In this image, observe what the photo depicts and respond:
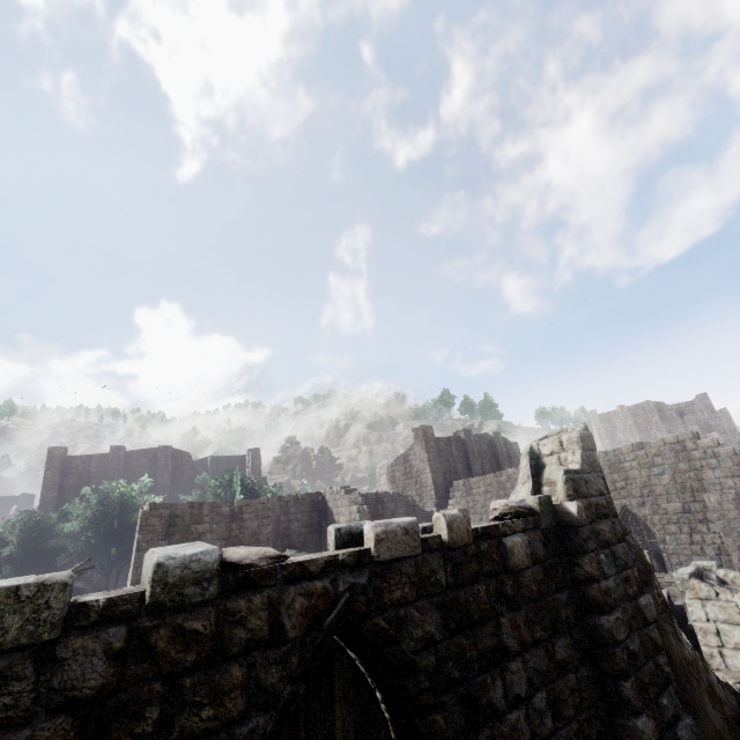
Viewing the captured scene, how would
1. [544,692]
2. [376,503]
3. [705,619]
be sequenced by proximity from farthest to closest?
[376,503] → [705,619] → [544,692]

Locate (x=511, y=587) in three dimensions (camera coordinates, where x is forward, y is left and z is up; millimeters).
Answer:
(4609, -1765, -2715)

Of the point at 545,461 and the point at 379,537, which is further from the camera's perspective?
the point at 545,461

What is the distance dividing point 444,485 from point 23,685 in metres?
30.7

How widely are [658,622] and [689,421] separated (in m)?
81.1

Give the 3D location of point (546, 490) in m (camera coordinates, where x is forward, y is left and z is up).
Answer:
(6.66, -3.17, -2.17)

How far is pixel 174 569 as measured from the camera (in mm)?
2688

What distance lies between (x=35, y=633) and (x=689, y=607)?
1173cm

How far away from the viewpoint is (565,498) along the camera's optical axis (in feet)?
18.2

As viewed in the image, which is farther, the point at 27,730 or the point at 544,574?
the point at 544,574

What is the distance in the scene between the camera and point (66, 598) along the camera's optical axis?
2.37 metres

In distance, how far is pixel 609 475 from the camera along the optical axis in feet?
62.3

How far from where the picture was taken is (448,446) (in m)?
32.6

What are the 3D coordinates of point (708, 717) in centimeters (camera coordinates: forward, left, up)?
(572, -523, -537)

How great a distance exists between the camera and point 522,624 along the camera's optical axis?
4.49m

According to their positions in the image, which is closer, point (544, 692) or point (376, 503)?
point (544, 692)

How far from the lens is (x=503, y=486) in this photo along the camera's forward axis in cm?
2405

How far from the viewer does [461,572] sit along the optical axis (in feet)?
13.9

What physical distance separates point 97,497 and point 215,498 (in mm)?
8729

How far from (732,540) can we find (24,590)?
71.2 ft

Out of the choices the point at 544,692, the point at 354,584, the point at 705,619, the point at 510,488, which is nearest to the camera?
the point at 354,584

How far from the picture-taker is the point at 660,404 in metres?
69.8

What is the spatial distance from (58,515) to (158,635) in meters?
33.9
